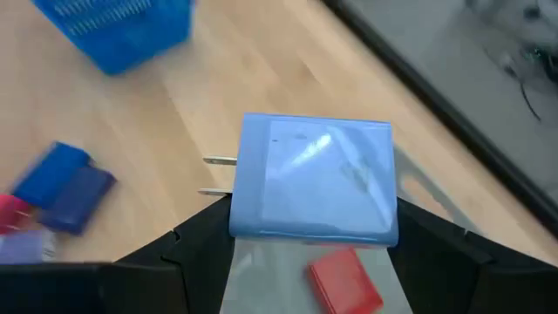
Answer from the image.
Prompt: Suppose one were moved onto the camera's line of sight to the other, both keeping their distances. Which of the red block located at [347, 295] or the light blue plug block located at [315, 190] would be blocked?
Response: the red block

Prompt: Would the red block located at [347, 295] have a smaller row number than the light blue plug block located at [315, 190] in an image array where row 0 is the top?
Response: no

Prompt: With y measured upward from the image's bottom edge, is the y of the red block located at [347, 295] less than the y of the light blue plug block located at [315, 190]?
Response: yes

